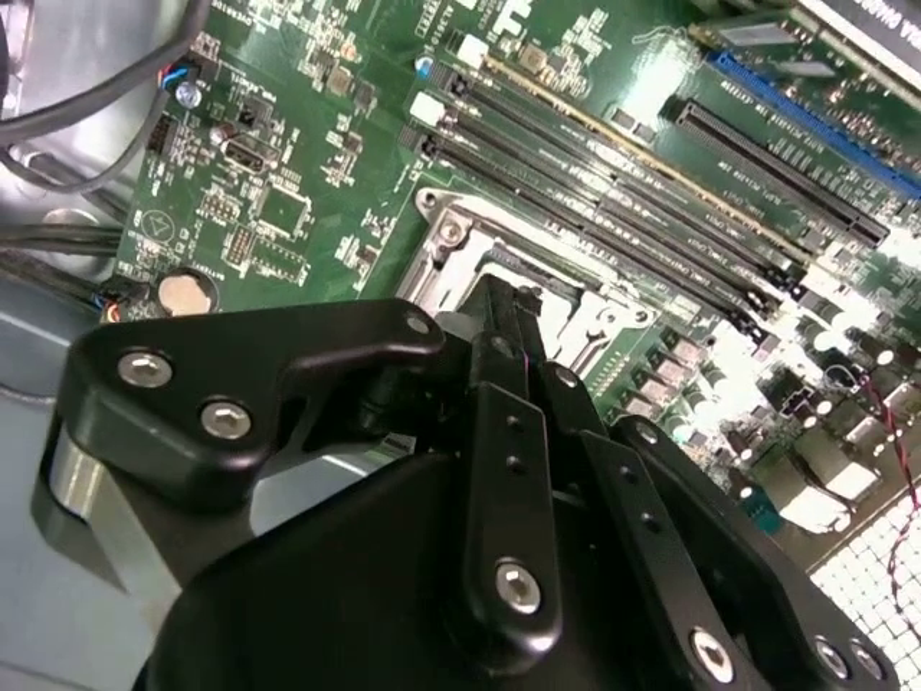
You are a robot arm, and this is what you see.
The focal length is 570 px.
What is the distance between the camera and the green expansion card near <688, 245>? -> 0.209 m, roughly.
